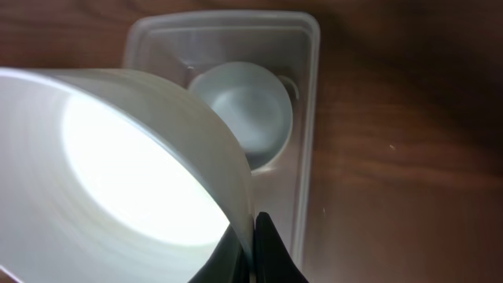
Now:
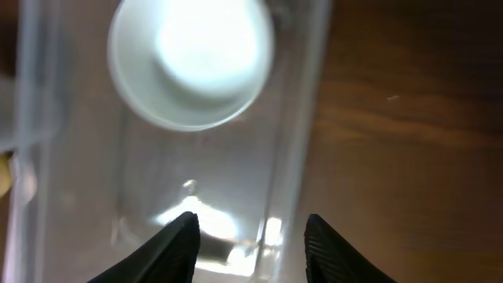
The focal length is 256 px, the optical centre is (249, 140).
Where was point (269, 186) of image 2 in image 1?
[292, 229]
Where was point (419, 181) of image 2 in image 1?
[431, 221]
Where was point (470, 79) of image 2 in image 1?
[462, 127]
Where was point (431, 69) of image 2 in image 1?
[424, 121]
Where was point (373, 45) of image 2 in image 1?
[370, 105]
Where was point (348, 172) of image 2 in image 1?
[362, 214]
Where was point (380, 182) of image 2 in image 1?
[394, 223]
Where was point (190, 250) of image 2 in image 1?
on the gripper
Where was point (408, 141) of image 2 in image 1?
[414, 184]
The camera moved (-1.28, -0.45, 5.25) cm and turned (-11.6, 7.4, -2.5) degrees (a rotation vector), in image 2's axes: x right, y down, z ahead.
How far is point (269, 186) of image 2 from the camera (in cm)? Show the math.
Same point in image 1: (292, 229)
Lens distortion: small
With the camera's turn undone = (292, 229) rotated by (11.6, -7.4, 2.5) degrees = (255, 174)
Disparity in x = 255 − 269 = -14 px
Pixels from centre = 255 − 249 = 6 px
Depth = (focal length × move right − pixels from centre × move ahead) ÷ disparity = (256 × (-1.28) − 6 × 5.25) ÷ (-14) = (-327.68 − 31.5) ÷ (-14) = -359.18 ÷ (-14) = 25.7 cm
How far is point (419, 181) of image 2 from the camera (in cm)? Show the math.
Same point in image 1: (431, 221)
Lens distortion: small
With the camera's turn undone = (431, 221) rotated by (11.6, -7.4, 2.5) degrees = (377, 169)
Disparity in x = 377 − 419 = -42 px
Pixels from centre = 377 − 249 = 128 px
Depth = (focal length × move right − pixels from centre × move ahead) ÷ disparity = (256 × (-1.28) − 128 × 5.25) ÷ (-42) = (-327.68 − 672) ÷ (-42) = -999.68 ÷ (-42) = 23.8 cm
